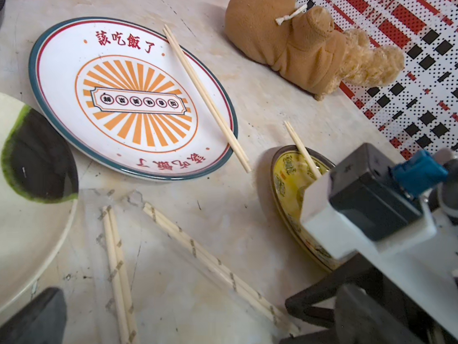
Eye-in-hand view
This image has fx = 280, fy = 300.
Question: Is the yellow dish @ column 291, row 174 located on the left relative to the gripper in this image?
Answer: no

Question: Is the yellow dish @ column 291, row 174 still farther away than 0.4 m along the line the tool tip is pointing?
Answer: no

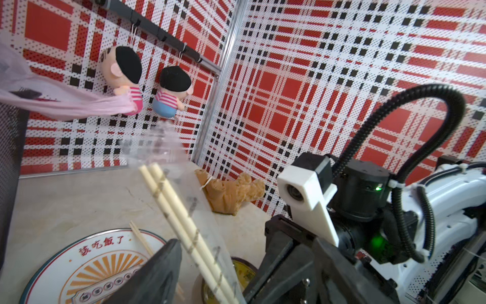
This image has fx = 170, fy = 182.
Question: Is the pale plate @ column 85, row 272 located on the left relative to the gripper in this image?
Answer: yes

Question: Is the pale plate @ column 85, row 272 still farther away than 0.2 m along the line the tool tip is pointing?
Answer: no

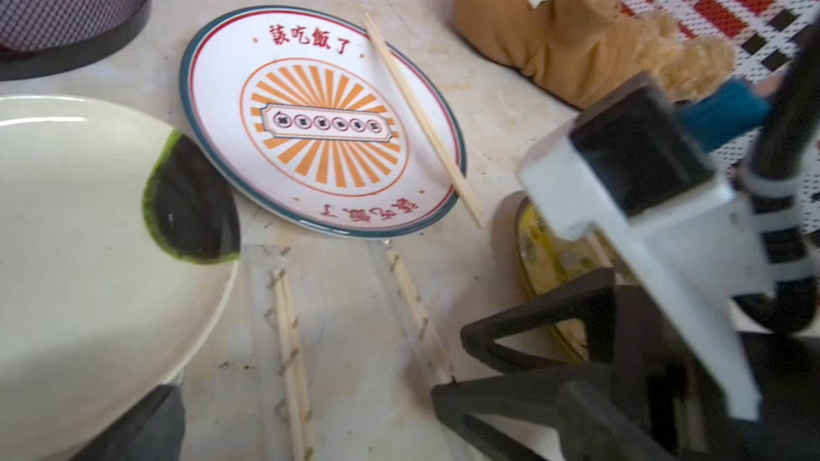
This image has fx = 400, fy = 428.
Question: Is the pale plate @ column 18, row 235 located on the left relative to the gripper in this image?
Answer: yes

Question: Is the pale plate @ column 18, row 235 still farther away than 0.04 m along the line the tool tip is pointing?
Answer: yes

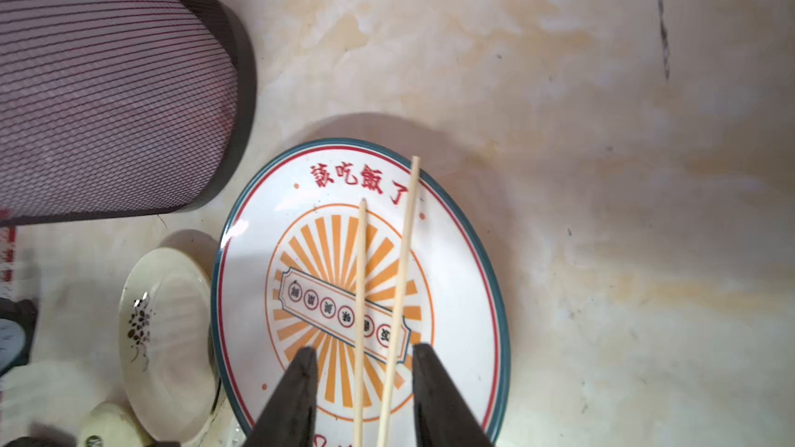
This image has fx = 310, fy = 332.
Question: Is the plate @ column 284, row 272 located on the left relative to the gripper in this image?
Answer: yes

